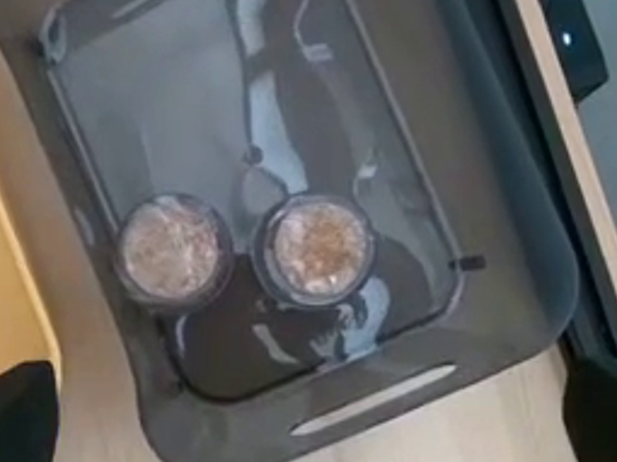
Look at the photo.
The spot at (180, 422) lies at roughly 24cm from the camera.
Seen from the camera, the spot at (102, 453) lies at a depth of 30cm.
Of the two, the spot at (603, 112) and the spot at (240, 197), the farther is the spot at (603, 112).
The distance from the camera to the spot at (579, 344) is 32cm.
